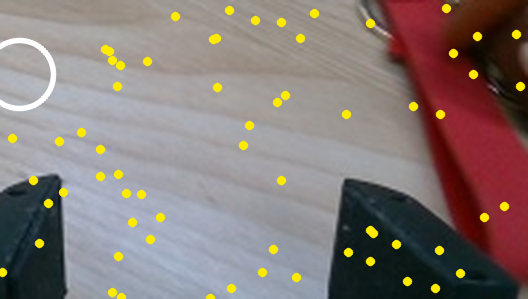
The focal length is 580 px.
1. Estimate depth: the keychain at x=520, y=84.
The camera is separated from the keychain at x=520, y=84 by 15.5 cm.
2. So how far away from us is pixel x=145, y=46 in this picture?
The camera sees pixel x=145, y=46 at a depth of 17.0 cm.
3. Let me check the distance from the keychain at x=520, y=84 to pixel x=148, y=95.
distance from the keychain at x=520, y=84 to pixel x=148, y=95 is roughly 9.2 cm
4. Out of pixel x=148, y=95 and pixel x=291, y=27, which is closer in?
Of pixel x=148, y=95 and pixel x=291, y=27, the camera is closer to pixel x=148, y=95.
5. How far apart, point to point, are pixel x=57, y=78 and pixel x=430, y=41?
A string stretched from pixel x=57, y=78 to pixel x=430, y=41 would measure 10.3 cm.
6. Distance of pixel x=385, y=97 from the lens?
The camera sees pixel x=385, y=97 at a depth of 16.9 cm.
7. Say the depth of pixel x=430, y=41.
In this image, the depth of pixel x=430, y=41 is roughly 17.2 cm.
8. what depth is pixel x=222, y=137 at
In camera coordinates, pixel x=222, y=137 has a depth of 15.3 cm.
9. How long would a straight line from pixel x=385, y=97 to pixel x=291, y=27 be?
The Euclidean distance from pixel x=385, y=97 to pixel x=291, y=27 measures 3.6 cm.
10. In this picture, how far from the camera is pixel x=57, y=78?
The distance from the camera to pixel x=57, y=78 is 15.8 cm.
